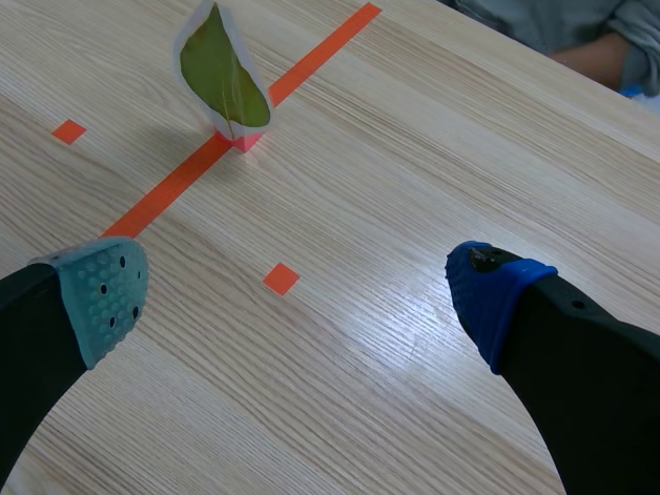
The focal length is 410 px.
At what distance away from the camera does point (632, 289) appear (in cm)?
33.7

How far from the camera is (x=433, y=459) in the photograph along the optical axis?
10.32 inches

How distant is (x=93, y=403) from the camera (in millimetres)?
254

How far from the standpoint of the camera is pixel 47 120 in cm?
34.4

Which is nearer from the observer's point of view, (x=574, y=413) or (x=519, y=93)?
(x=574, y=413)

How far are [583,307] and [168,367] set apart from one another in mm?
254

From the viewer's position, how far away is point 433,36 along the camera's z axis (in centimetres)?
45.4

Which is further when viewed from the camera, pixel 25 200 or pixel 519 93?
pixel 519 93

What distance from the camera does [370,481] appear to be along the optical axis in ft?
0.83

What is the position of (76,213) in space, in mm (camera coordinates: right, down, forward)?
(-192, -25, 309)

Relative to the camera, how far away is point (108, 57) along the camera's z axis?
1.259ft

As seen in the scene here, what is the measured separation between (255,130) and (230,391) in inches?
7.77

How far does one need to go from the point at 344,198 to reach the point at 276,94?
128mm

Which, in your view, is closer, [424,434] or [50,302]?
[50,302]

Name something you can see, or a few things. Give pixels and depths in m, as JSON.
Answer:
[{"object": "leaf card", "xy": [222, 68], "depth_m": 0.269}]

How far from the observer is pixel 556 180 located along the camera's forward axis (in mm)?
381

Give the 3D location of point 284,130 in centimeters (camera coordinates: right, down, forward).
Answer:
(-4.1, -10.5, 36.9)

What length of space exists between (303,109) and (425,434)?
0.951 ft
